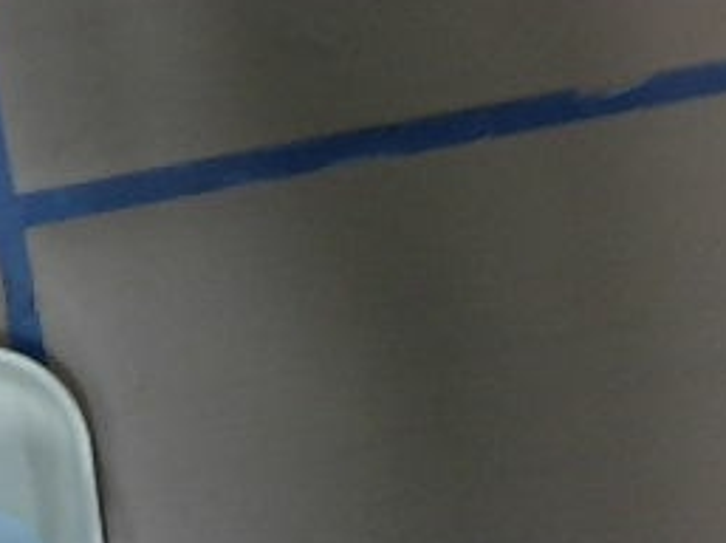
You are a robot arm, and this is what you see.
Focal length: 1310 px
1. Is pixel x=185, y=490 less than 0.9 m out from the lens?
yes
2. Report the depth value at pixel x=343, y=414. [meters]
about 0.405 m
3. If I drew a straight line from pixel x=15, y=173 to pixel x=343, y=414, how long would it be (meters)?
about 0.123 m
